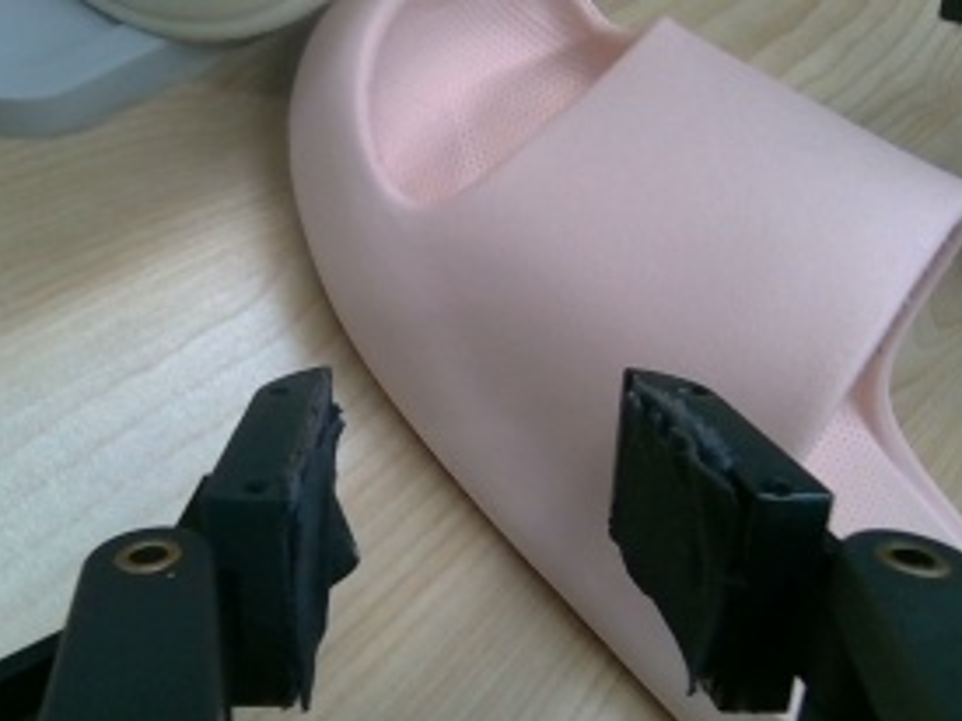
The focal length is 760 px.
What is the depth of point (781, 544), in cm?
7.4
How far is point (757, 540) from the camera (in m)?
0.074
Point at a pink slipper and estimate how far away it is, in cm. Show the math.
Position in the image: (589, 208)
Opposite edges: (483, 506), (875, 136)
Size in pixels = √((875 − 483)² + (506 − 136)²) = 539 px
Physical size ≈ 10.4 cm
Depth = focal length × physical size ÷ size in pixels = 760 × 10.4 ÷ 539 = 14.7 cm
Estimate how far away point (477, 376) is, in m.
0.149
